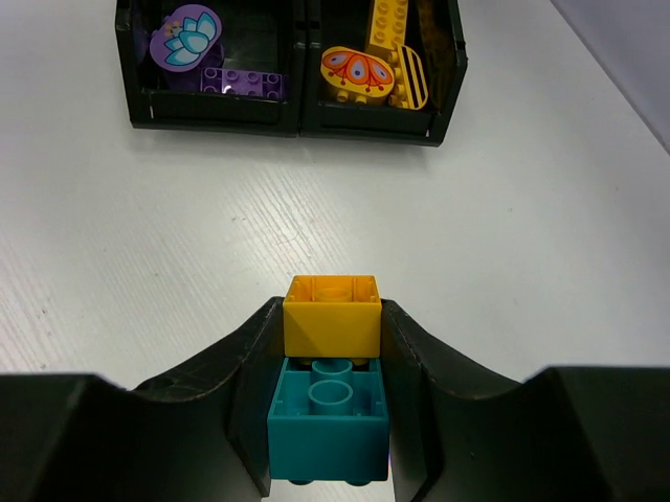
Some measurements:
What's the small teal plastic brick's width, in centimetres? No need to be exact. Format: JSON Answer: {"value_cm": 3}
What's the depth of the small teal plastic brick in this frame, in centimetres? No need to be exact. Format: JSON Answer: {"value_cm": 11}
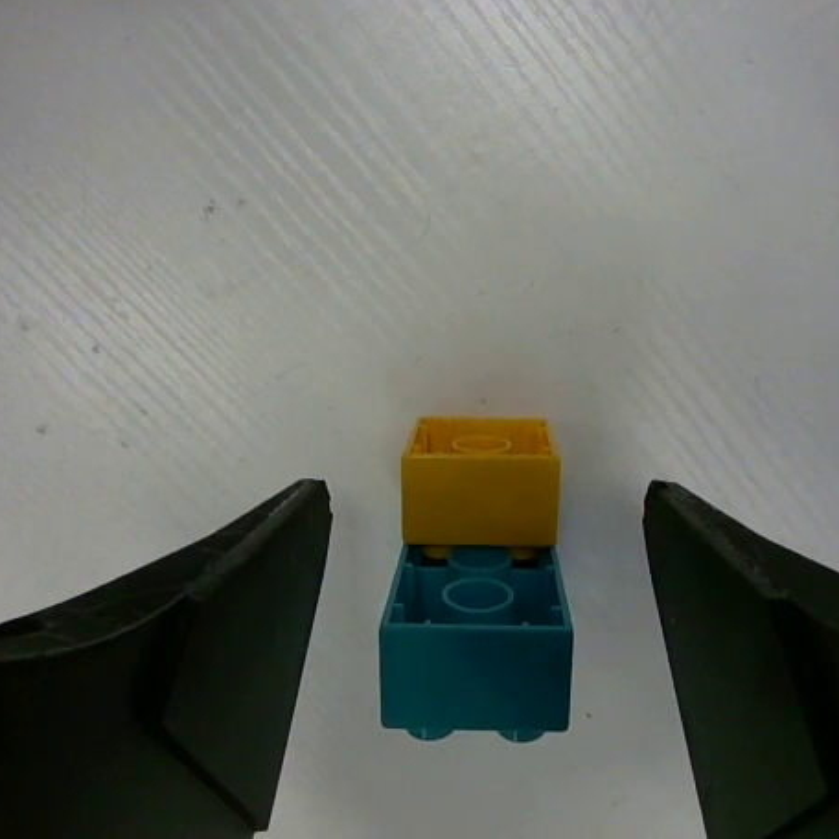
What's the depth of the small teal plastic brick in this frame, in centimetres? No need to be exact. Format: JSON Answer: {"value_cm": 12}
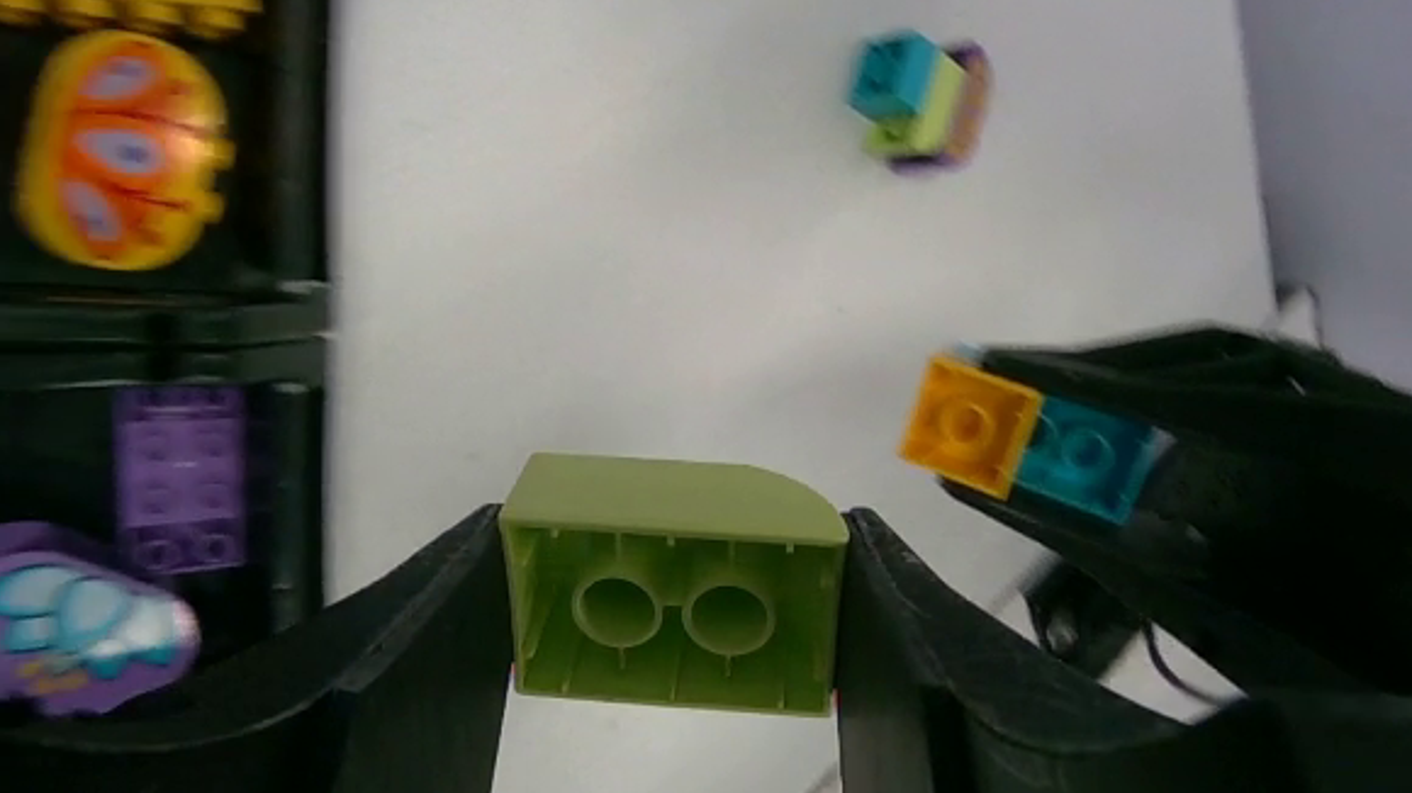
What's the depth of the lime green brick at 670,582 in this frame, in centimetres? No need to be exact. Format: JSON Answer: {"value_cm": 13}
